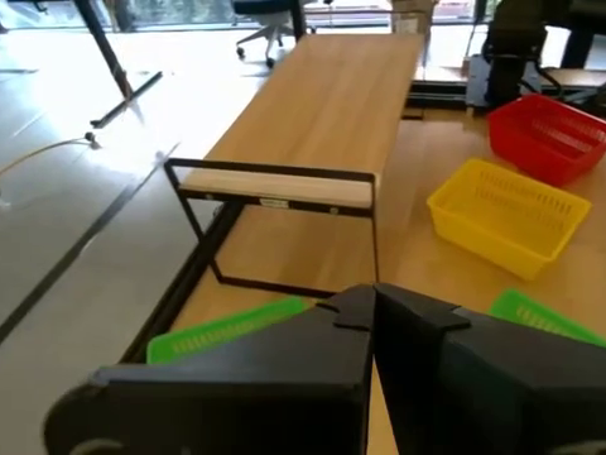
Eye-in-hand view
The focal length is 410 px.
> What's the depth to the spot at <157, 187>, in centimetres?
240.1 centimetres, roughly.
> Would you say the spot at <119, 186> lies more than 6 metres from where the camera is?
no
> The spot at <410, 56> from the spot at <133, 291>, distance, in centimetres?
Looks like 161.1 centimetres.
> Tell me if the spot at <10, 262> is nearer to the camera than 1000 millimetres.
no
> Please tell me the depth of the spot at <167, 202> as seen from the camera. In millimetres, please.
Somewhere near 2275 millimetres.
